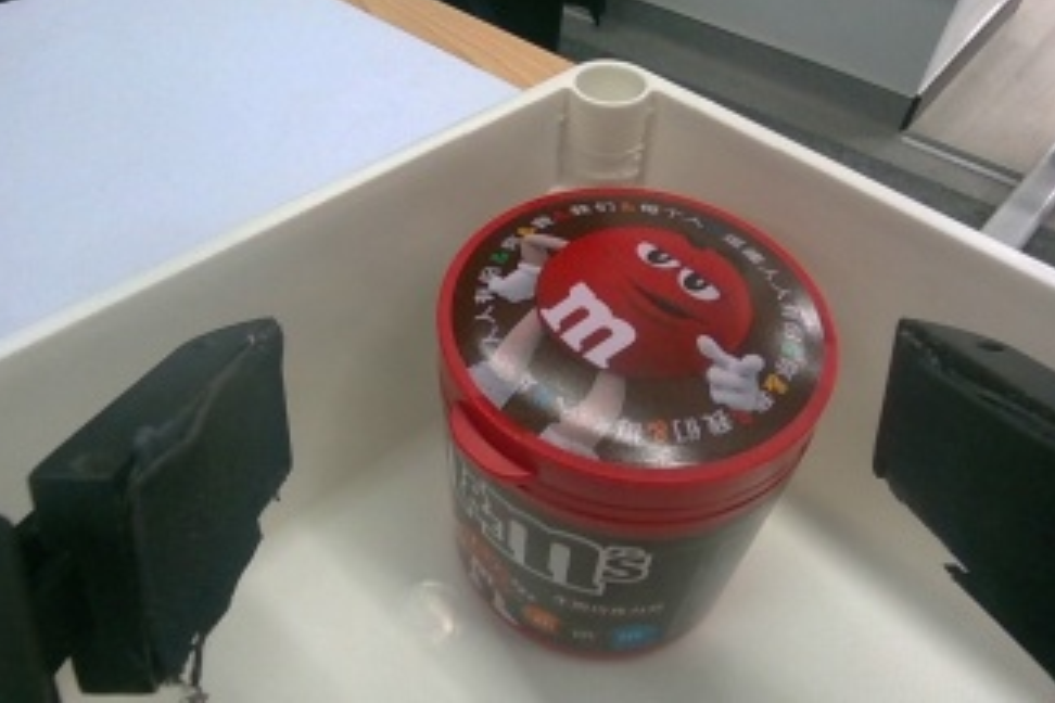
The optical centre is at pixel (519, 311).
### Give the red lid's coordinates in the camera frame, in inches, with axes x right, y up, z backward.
(0.7, -0.2, -4.2)

